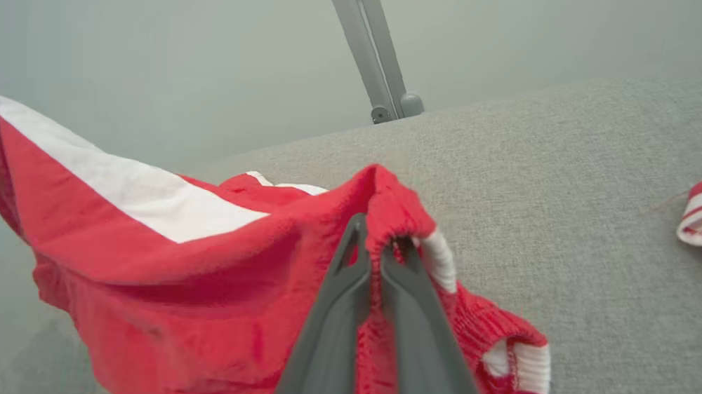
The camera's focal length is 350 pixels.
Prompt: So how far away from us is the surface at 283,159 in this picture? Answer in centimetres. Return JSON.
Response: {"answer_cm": 37.5}

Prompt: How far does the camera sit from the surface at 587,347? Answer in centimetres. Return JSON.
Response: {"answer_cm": 14.6}

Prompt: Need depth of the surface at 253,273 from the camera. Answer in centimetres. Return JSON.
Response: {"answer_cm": 14.7}

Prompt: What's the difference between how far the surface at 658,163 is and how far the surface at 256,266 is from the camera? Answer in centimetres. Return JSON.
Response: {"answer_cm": 5.7}

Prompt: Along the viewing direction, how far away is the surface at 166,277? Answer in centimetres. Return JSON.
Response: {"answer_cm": 15.1}

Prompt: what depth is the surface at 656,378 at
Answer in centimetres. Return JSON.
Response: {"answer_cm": 12.9}

